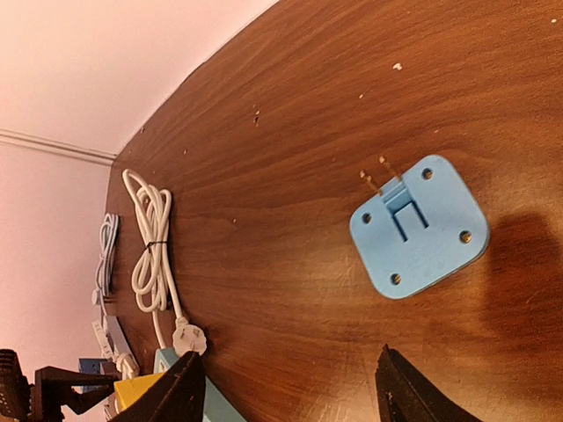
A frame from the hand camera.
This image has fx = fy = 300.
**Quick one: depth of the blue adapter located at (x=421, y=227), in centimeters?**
Around 13.2 centimeters.

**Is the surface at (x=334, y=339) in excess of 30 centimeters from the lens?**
no

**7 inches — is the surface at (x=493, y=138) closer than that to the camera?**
yes

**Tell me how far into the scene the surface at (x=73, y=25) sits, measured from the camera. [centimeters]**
29.4 centimeters, roughly.

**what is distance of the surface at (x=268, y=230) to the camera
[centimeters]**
I'd say 23.1 centimeters.

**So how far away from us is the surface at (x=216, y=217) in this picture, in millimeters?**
It's 287 millimeters away.

